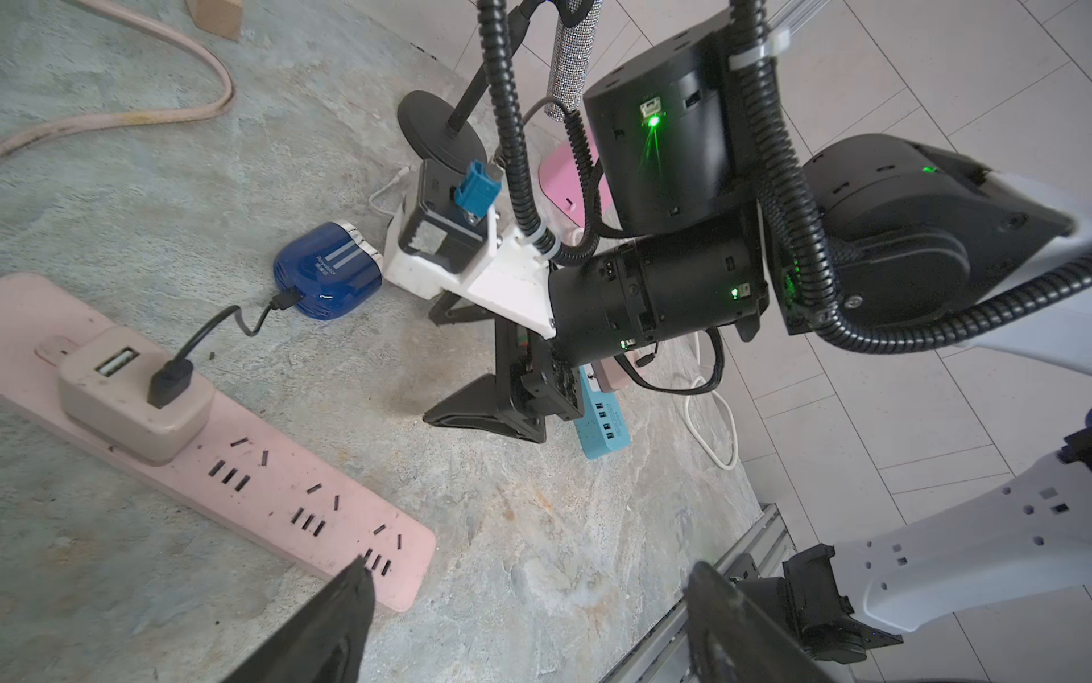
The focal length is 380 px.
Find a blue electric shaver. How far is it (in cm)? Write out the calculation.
Pixel: (328, 279)
Endpoints: (302, 294), (363, 239)
Size in the image = sqrt((363 - 302)^2 + (294 - 239)^2) = 82 px
Actual size ≈ 6.1 cm
Depth = focal length * actual size / size in the image = 380 * 6.1 / 82 = 28.3 cm
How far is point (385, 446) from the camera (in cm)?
27.0
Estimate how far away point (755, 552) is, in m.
0.584
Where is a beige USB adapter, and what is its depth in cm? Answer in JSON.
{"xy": [127, 396], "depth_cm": 15.8}
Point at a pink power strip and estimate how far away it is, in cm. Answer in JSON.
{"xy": [266, 491], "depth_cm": 20.0}
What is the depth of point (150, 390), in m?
0.162
